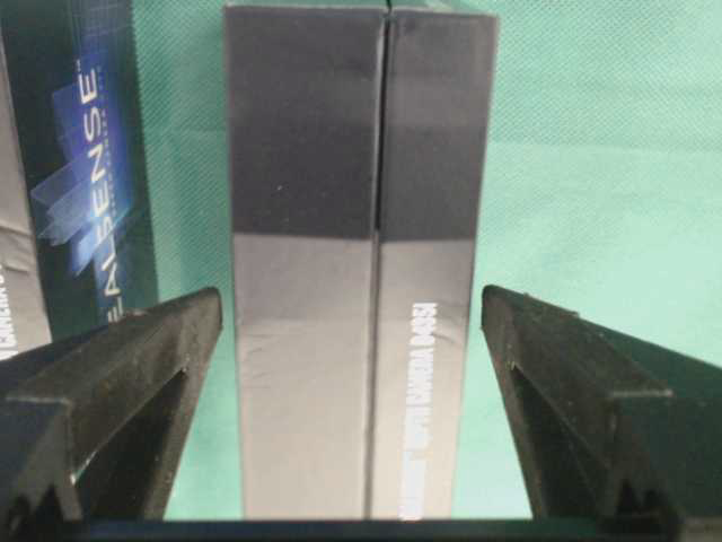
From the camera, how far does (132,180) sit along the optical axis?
22.4 cm

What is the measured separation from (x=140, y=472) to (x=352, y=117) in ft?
0.249

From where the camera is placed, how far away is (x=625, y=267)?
0.253m

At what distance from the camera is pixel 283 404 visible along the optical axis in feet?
0.563

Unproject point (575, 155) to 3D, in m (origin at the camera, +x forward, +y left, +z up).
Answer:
(0.238, -0.071, 0.041)

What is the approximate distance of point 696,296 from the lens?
0.845 feet

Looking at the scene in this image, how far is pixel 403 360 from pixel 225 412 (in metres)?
0.130

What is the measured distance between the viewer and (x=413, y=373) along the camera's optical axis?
0.168m

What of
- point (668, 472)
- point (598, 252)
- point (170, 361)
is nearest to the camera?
point (668, 472)

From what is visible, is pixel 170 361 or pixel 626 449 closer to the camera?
pixel 626 449

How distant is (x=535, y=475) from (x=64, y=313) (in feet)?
0.371

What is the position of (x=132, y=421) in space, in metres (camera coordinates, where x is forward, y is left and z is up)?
(0.126, 0.039, -0.024)

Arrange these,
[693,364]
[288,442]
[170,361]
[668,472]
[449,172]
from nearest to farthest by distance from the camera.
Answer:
[668,472], [693,364], [170,361], [449,172], [288,442]

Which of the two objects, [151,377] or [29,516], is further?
[151,377]

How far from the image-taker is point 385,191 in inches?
5.90

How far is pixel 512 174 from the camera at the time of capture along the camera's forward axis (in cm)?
24.1

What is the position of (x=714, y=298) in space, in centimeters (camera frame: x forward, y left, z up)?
(25.8, -12.6, -0.7)

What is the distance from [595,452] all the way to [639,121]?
6.33 inches

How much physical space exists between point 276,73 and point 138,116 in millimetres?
105

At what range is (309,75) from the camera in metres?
0.140

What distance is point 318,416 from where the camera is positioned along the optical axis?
0.173 meters

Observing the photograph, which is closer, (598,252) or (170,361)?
(170,361)

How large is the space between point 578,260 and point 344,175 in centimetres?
13.1
